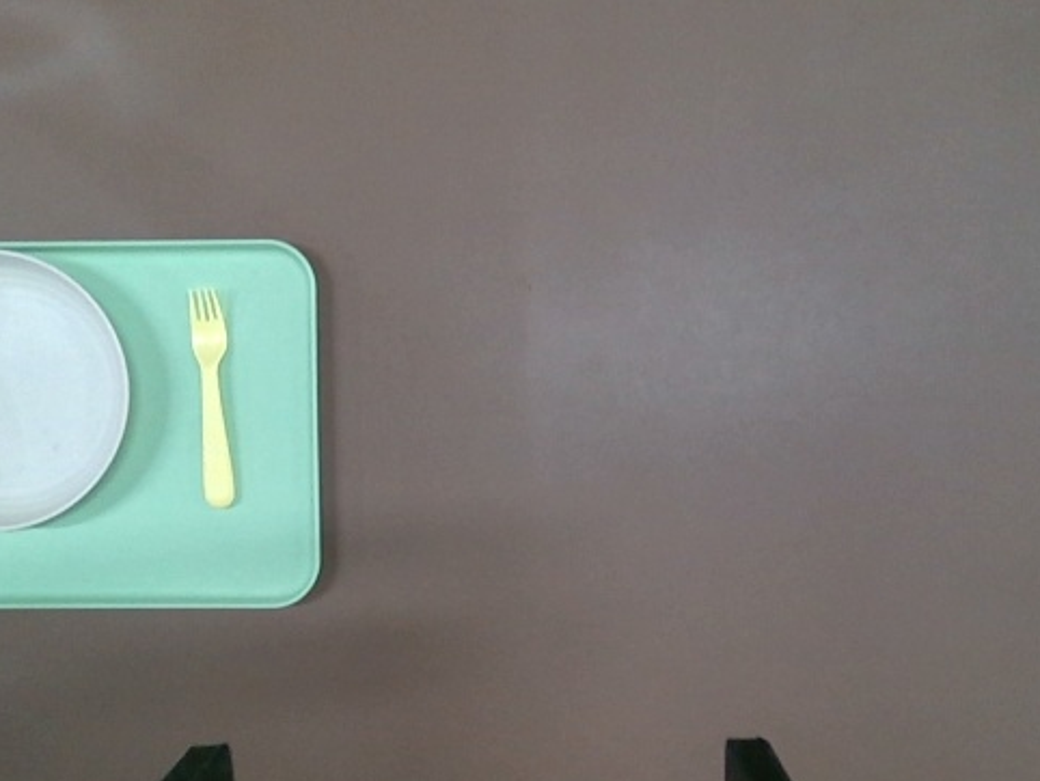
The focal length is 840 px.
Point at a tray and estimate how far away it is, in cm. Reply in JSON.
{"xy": [262, 555], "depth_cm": 60.8}
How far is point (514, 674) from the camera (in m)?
0.614
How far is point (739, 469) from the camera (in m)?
0.607
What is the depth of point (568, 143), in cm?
59.8
